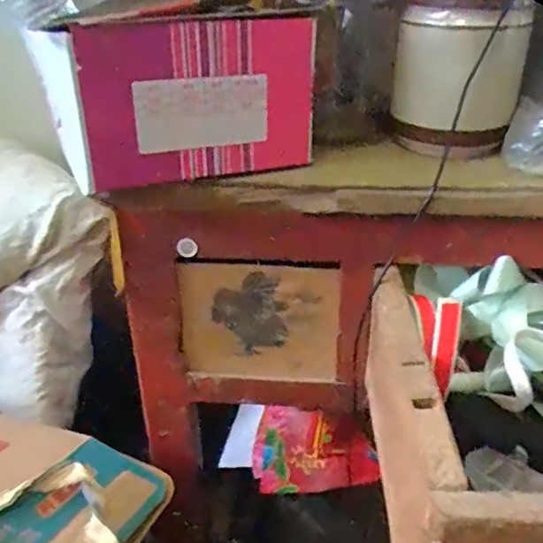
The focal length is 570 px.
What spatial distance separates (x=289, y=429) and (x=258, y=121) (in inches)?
16.98

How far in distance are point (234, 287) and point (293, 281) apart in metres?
0.048

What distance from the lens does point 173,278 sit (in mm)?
459

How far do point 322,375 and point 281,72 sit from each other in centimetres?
25.3

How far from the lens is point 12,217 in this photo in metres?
0.651

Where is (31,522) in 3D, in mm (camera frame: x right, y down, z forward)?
(-180, 188, 429)

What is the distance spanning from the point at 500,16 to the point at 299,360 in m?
0.298

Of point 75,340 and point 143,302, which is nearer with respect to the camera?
point 143,302

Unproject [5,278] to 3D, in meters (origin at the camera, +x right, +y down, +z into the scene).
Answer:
(-0.313, 0.008, 0.676)

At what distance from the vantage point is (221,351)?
1.615 feet

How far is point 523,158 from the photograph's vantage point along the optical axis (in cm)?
40.7

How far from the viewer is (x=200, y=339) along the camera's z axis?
0.492 m

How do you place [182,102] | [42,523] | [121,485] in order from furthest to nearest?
[121,485] > [42,523] > [182,102]

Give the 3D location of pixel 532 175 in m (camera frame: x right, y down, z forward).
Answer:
(0.185, -0.068, 0.406)

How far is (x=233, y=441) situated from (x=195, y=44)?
20.83 inches

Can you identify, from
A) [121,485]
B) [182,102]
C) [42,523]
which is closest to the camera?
[182,102]

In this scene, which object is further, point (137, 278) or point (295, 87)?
point (137, 278)

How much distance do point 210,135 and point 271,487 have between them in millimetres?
421

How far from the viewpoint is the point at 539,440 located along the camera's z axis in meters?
0.402

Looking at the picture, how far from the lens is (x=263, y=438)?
697 millimetres

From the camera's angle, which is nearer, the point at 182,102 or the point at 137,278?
the point at 182,102

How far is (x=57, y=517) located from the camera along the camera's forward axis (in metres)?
0.438

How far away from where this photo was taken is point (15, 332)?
672 millimetres
